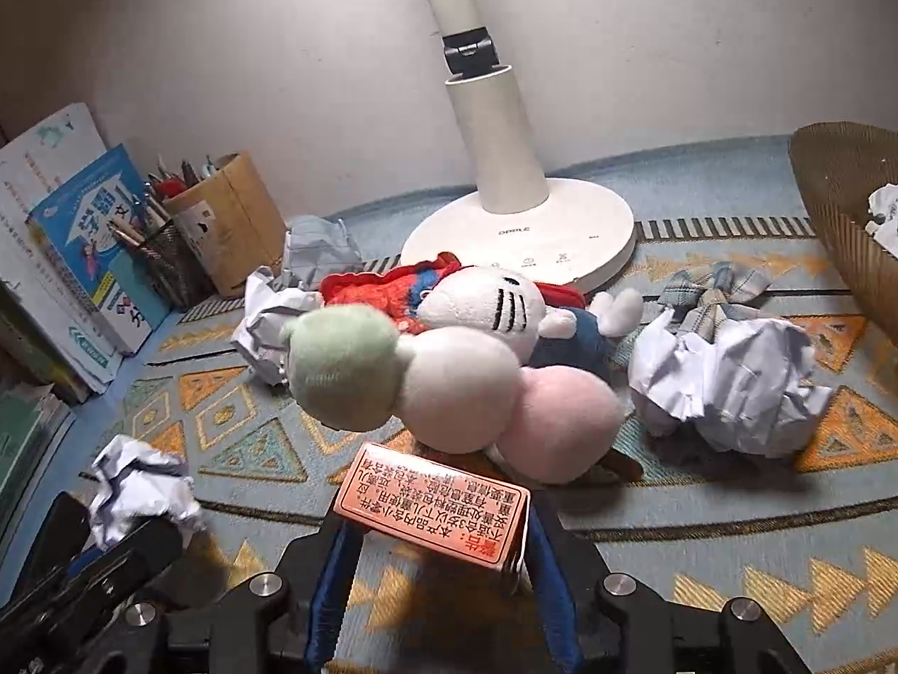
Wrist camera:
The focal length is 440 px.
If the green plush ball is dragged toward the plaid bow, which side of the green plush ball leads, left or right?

right

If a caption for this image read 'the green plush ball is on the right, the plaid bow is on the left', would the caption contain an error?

yes

